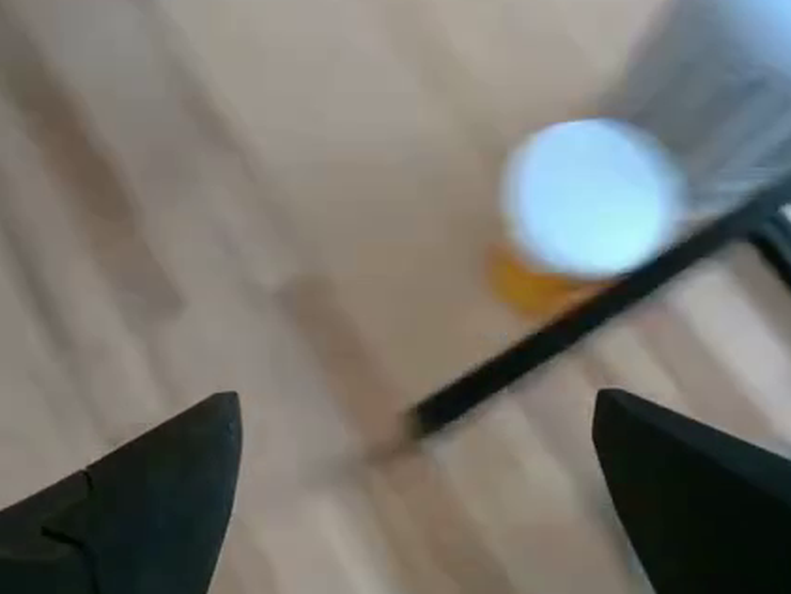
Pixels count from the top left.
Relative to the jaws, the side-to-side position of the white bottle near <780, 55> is 87mm to the right.
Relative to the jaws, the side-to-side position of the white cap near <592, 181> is 51mm to the right.
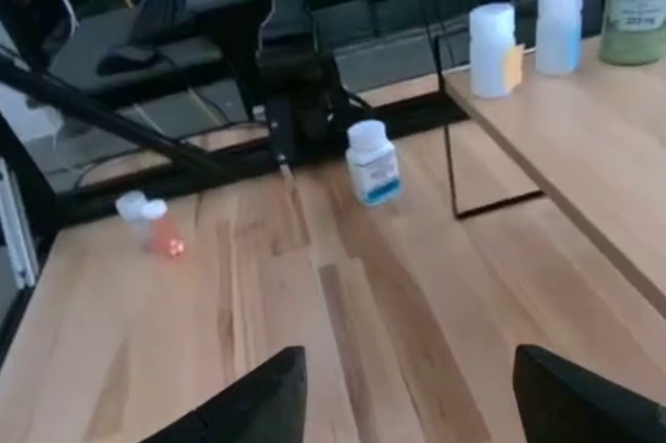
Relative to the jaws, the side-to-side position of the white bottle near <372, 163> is 9mm to the left.
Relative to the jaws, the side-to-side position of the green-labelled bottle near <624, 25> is 181mm to the right.
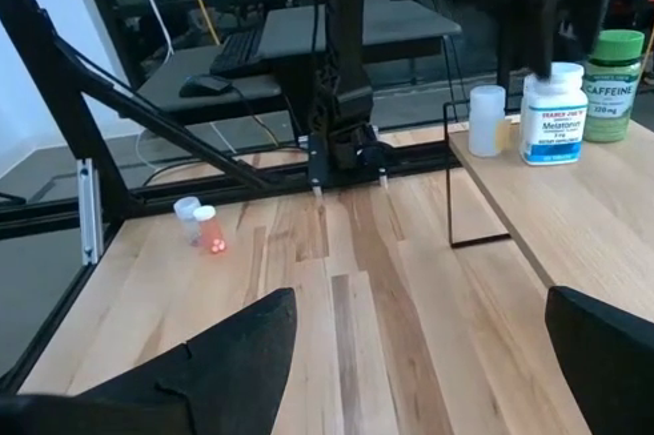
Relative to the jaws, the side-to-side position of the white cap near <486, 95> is 81mm to the right.
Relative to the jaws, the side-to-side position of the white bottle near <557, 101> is 136mm to the right.
